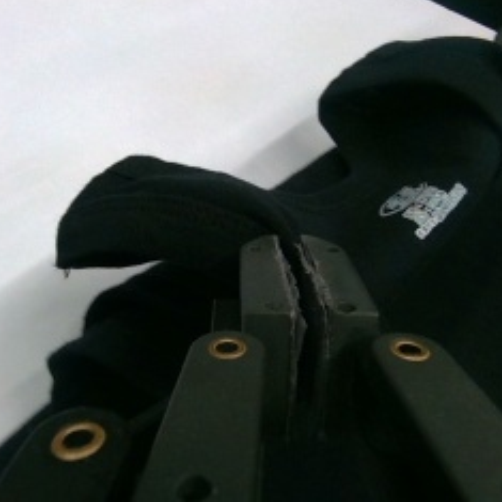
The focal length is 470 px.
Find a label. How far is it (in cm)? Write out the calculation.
Pixel: (424, 204)
Edge pixels: (407, 186), (442, 220)
Apparent span = sqrt((442 - 407)**2 + (220 - 186)**2) = 49 px
Actual span ~ 1.8 cm
Depth = focal length * actual span / apparent span = 470 * 1.8 / 49 = 17.3 cm
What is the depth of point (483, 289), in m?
0.249
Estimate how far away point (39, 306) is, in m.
0.193
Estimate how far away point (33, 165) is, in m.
0.241
